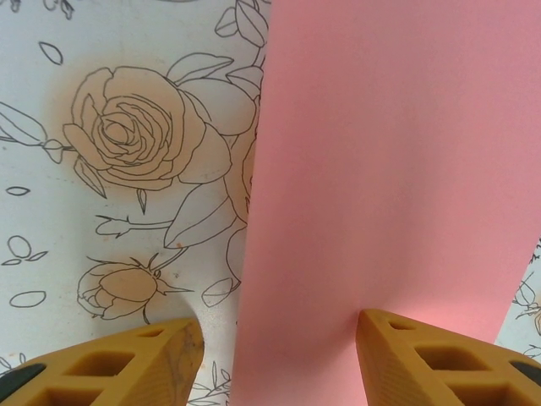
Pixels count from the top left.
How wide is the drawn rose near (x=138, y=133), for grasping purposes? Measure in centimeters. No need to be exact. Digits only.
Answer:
3
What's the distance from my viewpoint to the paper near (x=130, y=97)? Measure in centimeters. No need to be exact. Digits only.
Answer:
7
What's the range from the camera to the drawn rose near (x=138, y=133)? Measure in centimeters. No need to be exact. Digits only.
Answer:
7
